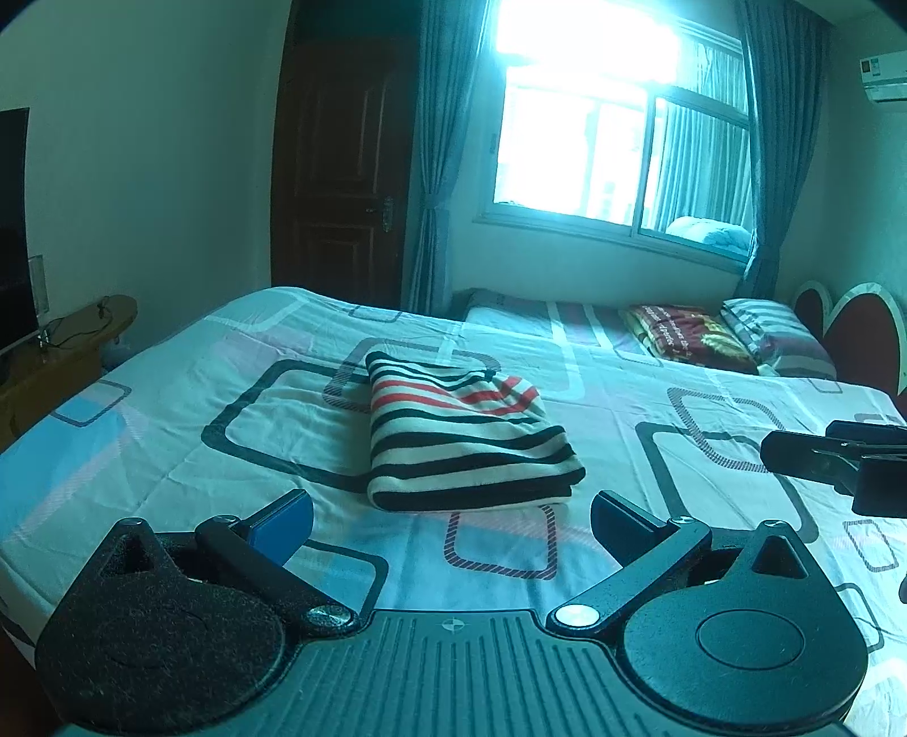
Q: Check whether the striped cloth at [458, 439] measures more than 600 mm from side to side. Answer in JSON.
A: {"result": false}
